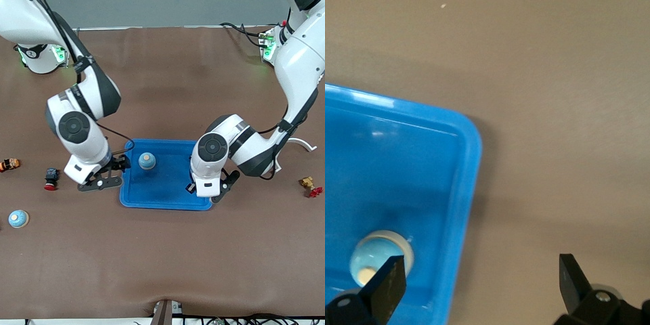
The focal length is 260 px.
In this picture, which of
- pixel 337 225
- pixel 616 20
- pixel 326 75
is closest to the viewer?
pixel 616 20

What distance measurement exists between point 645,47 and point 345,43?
31.2 cm

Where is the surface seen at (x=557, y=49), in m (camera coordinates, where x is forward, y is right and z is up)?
(0.265, 0.072, 0.116)

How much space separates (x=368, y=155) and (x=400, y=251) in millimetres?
111

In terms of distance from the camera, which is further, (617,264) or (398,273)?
(617,264)

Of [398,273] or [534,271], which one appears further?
[534,271]

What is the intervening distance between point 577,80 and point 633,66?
59 mm

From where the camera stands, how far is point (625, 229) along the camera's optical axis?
28.9cm

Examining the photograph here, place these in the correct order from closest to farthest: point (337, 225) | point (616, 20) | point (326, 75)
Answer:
point (616, 20) → point (326, 75) → point (337, 225)

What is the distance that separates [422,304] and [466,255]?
8.1 cm

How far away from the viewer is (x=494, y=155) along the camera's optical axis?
0.942 feet

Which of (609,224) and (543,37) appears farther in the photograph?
(609,224)

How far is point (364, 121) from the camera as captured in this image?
0.289m

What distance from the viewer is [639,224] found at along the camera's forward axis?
28.7 cm

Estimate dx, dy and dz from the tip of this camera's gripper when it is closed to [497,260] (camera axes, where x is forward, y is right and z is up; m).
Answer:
(0.142, 0.015, -0.055)

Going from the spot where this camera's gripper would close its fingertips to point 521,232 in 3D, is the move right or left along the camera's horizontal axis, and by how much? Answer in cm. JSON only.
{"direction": "right", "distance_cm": 4.3}

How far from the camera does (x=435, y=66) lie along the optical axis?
27.7 cm

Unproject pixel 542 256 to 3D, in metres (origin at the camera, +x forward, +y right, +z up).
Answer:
(0.301, 0.064, -0.110)

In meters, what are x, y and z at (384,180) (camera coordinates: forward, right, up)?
(0.298, -0.115, -0.021)

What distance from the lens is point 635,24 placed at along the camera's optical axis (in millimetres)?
256

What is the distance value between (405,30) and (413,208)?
191mm

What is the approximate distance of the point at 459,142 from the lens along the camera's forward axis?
11.16 inches

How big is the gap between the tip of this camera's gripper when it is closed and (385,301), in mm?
60

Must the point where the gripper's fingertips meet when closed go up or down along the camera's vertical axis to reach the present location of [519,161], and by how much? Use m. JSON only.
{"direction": "up", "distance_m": 0.062}

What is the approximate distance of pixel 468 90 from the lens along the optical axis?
27.8cm

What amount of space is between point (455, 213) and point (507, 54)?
172 millimetres

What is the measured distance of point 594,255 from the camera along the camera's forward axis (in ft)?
0.972
